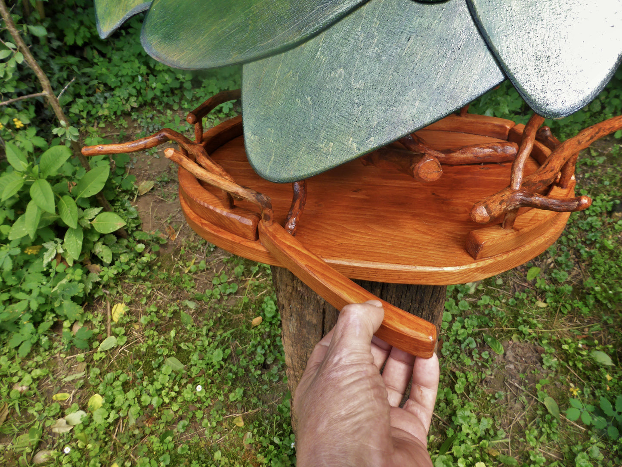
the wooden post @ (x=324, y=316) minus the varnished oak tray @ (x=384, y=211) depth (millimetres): 119
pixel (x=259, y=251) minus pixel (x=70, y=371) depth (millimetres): -358
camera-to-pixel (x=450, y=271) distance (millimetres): 361
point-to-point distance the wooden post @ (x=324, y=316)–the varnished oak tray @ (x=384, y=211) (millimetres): 170
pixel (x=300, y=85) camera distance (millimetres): 317
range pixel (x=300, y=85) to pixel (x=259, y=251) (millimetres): 142
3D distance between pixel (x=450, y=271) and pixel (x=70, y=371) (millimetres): 647
